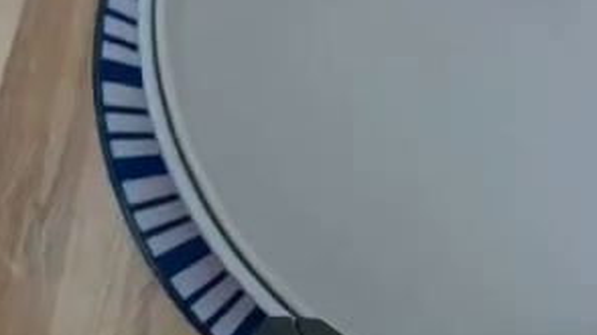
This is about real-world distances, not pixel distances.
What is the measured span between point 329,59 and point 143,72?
0.061 m

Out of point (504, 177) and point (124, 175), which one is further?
point (504, 177)

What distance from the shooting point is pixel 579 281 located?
190mm

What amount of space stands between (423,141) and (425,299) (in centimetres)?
4.7

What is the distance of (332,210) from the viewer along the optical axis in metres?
0.183

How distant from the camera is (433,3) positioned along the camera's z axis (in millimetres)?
209

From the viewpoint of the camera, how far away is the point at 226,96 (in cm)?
17.6

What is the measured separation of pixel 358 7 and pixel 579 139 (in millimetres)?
77

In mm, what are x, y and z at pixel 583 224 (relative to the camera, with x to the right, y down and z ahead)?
(81, 17, 197)

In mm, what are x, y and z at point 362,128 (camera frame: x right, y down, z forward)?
(18, -11, 194)

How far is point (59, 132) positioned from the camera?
0.196 meters

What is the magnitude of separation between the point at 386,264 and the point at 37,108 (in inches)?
4.49

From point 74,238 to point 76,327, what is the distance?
2.6 centimetres

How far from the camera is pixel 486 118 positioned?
0.671 feet

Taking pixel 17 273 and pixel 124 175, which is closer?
pixel 124 175

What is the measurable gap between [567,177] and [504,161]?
0.062ft

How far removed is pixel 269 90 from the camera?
0.183m

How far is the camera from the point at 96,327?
184 millimetres

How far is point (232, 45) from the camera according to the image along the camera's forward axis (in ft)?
0.590

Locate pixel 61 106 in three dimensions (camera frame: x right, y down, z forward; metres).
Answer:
(-0.073, -0.019, 0.198)
